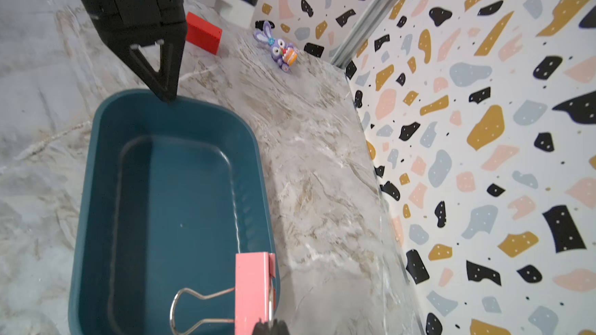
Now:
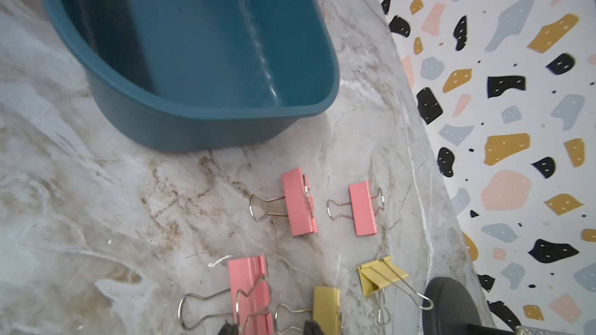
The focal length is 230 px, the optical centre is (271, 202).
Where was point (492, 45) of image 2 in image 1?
[467, 234]
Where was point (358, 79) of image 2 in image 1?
[335, 250]
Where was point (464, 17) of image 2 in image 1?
[442, 202]
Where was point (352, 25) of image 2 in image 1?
[338, 200]
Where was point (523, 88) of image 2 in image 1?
[499, 283]
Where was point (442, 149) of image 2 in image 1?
[430, 315]
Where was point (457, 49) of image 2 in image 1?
[438, 226]
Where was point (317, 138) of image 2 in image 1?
[279, 317]
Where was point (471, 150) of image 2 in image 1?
[457, 326]
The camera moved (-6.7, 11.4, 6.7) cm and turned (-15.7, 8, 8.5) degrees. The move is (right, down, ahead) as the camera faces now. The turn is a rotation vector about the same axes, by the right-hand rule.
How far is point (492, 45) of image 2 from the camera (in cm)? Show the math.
Match in image 1: (467, 234)
Lens distortion: small, but non-square pixels can throw off triangulation
Depth by eye ≈ 34.0 cm
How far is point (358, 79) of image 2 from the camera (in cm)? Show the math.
Match in image 1: (335, 250)
Lens distortion: small, but non-square pixels can throw off triangulation
Depth by eye ≈ 31.1 cm
